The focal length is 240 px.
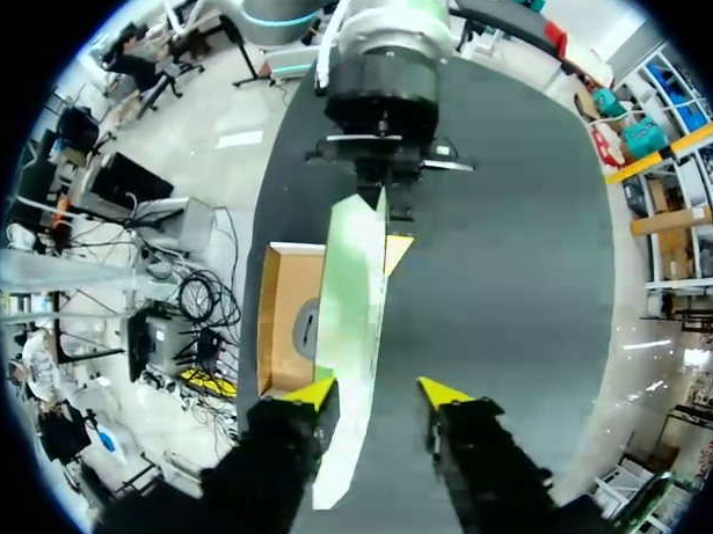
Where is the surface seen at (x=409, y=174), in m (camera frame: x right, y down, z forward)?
(0.041, -0.074, 0.179)

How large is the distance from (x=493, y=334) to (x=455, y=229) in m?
0.160

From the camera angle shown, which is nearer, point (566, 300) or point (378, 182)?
point (378, 182)

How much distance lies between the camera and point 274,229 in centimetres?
32.8

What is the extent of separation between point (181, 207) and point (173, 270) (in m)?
0.328

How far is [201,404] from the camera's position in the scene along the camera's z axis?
39.99 inches

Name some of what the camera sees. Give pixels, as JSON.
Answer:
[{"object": "lid", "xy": [348, 302]}]

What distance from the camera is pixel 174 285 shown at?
0.929 meters

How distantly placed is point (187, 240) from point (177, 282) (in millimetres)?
256

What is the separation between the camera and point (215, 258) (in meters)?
1.003

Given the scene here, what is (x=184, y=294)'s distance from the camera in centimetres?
96.4

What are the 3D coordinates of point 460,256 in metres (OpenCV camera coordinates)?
(0.143, -0.016, 0.313)

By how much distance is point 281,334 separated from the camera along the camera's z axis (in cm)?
30.6

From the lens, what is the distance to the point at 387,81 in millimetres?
99

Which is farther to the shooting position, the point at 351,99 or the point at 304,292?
the point at 304,292

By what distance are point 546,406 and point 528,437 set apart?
6.6 cm

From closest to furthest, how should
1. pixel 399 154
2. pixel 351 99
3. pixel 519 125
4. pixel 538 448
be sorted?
pixel 351 99 < pixel 399 154 < pixel 538 448 < pixel 519 125

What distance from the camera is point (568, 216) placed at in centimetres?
31.6
